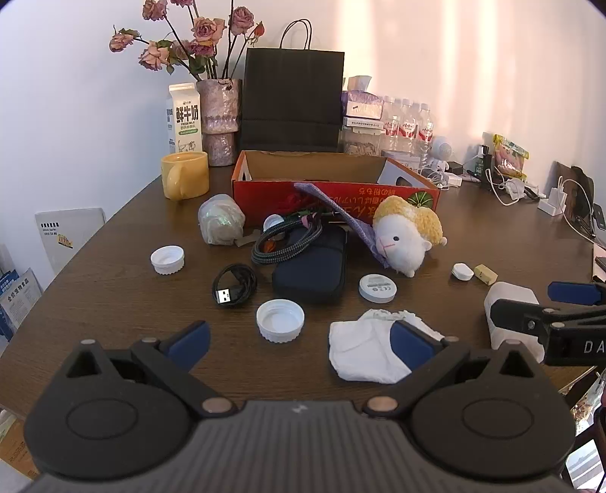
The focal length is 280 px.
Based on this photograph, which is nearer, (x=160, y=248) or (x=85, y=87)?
(x=160, y=248)

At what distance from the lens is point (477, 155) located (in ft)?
2.724

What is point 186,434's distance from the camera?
0.152ft

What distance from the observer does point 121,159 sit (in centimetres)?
78.2

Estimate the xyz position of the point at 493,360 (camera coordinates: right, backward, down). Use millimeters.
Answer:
(61, -70, 34)

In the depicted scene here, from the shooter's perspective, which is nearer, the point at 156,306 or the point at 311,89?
the point at 156,306

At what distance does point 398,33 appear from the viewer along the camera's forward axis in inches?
25.26

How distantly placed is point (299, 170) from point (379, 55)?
489 mm

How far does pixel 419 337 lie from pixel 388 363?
0.119 m

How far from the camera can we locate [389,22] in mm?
623

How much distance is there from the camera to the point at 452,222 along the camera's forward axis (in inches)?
19.42

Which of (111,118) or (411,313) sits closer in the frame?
(411,313)

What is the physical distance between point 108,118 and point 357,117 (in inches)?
31.21

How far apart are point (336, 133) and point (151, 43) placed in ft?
1.737

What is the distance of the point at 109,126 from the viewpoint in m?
0.718

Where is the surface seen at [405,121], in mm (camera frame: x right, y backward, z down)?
(322, -763, -405)

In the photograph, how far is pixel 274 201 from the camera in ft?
1.302

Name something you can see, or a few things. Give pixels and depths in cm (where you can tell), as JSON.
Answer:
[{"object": "yellow mug", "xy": [185, 175], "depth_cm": 48.0}, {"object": "open red cardboard box", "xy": [333, 196]}, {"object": "black USB cable", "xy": [234, 284]}, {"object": "plush sheep", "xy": [404, 234], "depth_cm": 31.5}, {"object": "crumpled tissue", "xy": [364, 349], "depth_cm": 22.1}, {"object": "brown table", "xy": [114, 288], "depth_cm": 27.5}]
